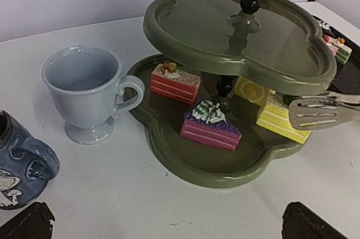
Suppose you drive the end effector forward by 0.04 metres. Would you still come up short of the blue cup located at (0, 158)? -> yes
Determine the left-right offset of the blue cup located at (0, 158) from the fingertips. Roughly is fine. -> The off-center distance of the blue cup located at (0, 158) from the gripper centerline is 0.15 metres left.
